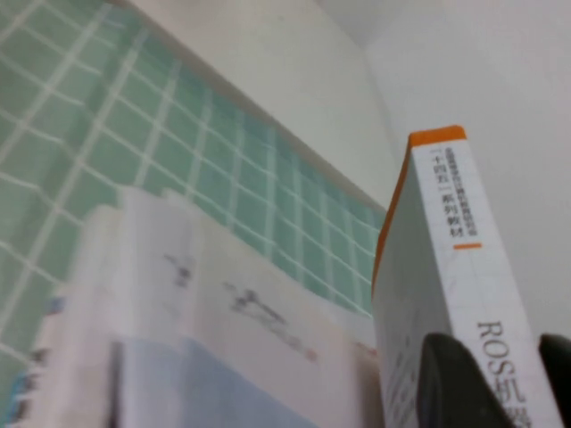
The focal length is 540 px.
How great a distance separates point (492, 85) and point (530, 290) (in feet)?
0.915

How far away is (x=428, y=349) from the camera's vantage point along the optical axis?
0.105 metres

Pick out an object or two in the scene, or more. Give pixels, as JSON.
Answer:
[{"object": "book", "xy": [446, 268]}]

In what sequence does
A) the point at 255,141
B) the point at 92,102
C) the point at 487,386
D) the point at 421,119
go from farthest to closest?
the point at 421,119
the point at 255,141
the point at 92,102
the point at 487,386

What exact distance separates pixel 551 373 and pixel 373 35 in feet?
2.884

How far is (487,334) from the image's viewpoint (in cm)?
10.7

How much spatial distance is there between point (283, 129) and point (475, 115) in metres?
0.284

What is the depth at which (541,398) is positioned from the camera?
99mm

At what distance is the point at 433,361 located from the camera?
0.325 feet

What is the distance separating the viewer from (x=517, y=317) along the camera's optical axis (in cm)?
10.8

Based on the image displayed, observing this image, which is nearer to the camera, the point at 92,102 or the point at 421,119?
the point at 92,102

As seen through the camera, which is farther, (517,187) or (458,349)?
(517,187)

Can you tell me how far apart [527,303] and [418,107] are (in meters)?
0.333

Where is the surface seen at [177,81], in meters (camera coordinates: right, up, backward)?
(-0.090, 0.123, -0.479)

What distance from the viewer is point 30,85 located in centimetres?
34.6

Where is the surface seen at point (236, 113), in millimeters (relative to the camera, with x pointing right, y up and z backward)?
(-41, 105, -529)

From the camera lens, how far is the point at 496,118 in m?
0.673

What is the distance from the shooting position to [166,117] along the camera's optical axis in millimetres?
436
